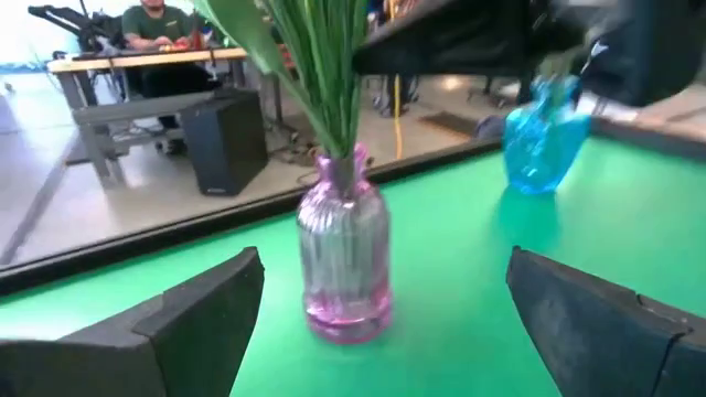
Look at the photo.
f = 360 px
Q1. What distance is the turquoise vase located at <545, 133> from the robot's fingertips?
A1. 34.3 cm

